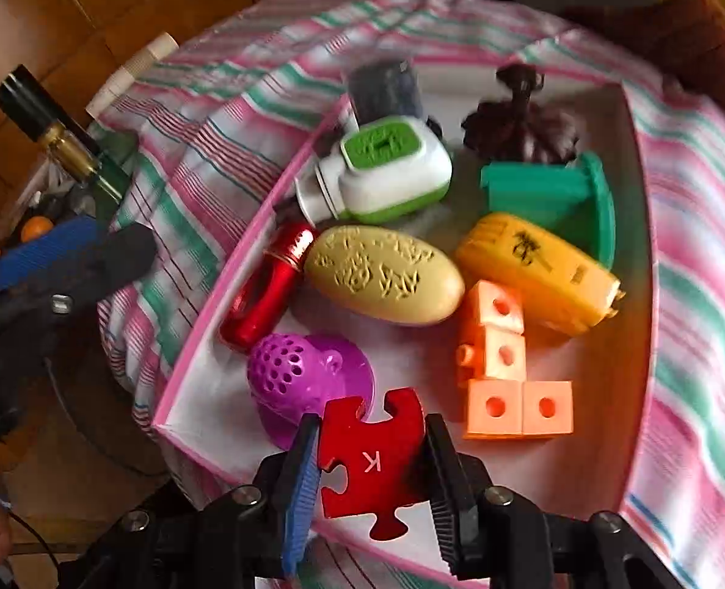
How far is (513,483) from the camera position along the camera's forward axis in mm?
125

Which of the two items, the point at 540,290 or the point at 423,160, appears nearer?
the point at 540,290

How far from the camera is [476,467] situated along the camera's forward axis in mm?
88

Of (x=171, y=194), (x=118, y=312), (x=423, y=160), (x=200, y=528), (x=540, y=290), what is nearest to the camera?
(x=200, y=528)

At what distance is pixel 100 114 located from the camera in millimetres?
588

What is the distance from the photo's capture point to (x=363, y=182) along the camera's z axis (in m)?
0.17

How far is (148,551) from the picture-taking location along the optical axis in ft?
0.17

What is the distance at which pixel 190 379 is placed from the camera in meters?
0.16

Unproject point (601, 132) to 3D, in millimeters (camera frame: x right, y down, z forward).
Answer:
(159, -114, 199)

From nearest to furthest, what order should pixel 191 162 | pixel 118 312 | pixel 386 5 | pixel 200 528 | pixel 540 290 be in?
1. pixel 200 528
2. pixel 540 290
3. pixel 118 312
4. pixel 191 162
5. pixel 386 5

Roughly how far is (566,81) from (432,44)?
0.16m

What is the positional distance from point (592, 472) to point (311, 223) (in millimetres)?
173

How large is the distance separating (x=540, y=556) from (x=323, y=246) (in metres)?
0.15

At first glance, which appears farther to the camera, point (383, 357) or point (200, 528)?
point (383, 357)

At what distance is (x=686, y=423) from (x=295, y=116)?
1.131 ft

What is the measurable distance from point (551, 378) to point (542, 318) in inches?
1.03

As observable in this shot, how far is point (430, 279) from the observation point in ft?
0.48

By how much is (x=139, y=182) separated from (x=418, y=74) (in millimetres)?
265

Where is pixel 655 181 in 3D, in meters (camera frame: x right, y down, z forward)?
(0.183, -0.076, 0.175)

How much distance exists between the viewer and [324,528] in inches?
4.45

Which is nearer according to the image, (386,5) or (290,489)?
(290,489)

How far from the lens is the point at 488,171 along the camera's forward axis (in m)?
0.16

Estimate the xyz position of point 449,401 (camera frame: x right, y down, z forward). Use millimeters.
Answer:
(36, 44, 149)
